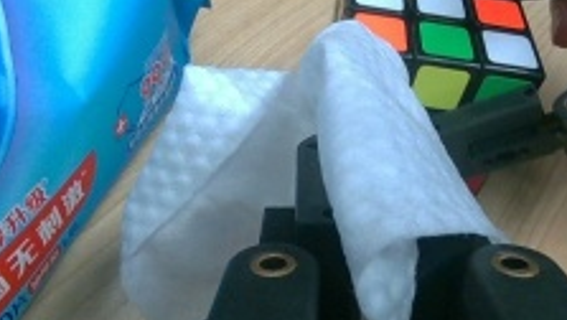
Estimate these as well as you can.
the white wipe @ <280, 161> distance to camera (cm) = 10.5
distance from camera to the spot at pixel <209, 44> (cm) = 23.2
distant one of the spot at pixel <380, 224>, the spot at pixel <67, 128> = spot at pixel <67, 128>
